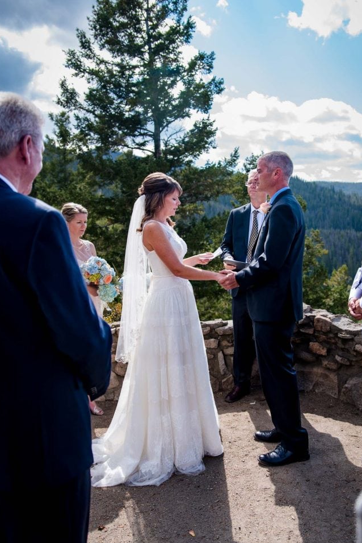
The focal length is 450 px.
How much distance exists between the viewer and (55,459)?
1.54 metres

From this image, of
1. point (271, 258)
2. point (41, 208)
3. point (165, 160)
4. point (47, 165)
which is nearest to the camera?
point (41, 208)

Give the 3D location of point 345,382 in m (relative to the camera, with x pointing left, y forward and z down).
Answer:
(-1.77, 4.77, 1.19)

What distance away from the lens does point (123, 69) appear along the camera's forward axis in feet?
51.4

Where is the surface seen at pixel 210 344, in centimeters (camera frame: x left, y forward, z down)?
(-36, 534, 87)

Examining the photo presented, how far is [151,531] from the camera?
2.97 meters

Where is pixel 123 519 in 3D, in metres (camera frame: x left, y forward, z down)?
(0.39, 3.12, 1.70)

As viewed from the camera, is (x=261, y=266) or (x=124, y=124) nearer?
(x=261, y=266)

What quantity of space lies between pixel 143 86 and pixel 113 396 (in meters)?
12.4

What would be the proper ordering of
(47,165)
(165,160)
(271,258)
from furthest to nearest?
(47,165)
(165,160)
(271,258)

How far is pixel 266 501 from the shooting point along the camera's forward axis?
3.19 m

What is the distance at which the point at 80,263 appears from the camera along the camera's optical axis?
5008mm

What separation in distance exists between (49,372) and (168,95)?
49.9ft

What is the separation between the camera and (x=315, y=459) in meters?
3.68

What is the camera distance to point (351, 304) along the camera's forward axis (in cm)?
356

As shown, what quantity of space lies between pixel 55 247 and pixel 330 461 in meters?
3.17

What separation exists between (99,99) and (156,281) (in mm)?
13167

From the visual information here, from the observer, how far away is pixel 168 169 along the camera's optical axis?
1516 centimetres

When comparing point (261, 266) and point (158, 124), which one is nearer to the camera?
point (261, 266)

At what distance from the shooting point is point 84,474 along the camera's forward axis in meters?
1.66

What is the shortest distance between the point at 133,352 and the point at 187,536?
4.81ft

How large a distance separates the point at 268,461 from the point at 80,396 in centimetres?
249
